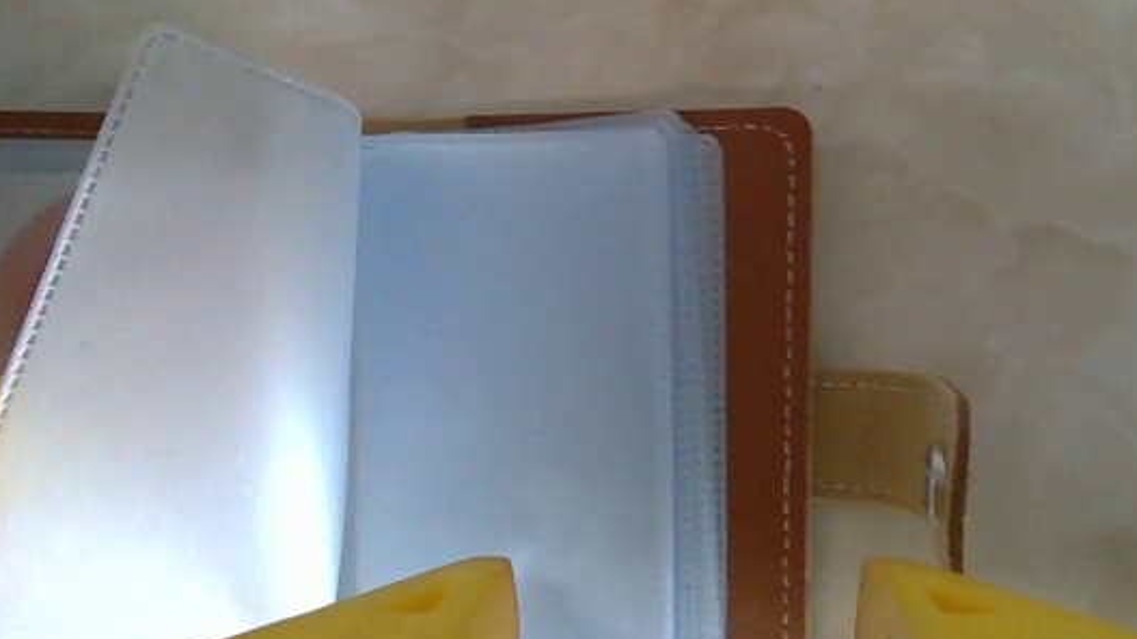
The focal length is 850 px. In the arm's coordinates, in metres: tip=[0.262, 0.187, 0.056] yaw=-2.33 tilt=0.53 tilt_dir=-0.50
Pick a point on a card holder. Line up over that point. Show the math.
Card holder: pixel (762, 402)
Going straight down, the gripper lands at: (724, 527)
Error right in the image ≈ 0.005 m
Error up in the image ≈ 0.019 m
Image right, in the arm's axes = (cos(yaw), sin(yaw)) = (cos(-2.33), sin(-2.33)) = (-0.688, -0.725)
Image up, in the arm's axes = (-sin(yaw), cos(yaw)) = (0.725, -0.688)
Move = error right × image right + error up × image up = 0.005 × (-0.688, -0.725) + 0.019 × (0.725, -0.688) = (0.010, -0.017) m
Goal = tip + move = (0.262, 0.187) + (0.010, -0.017) = (0.272, 0.170) m
Distance to move = √(0.010² + (-0.017)²) = 0.01972 m
Lined up to begin with (within 0.02 m)? 0.01972 < 0.02, so yes
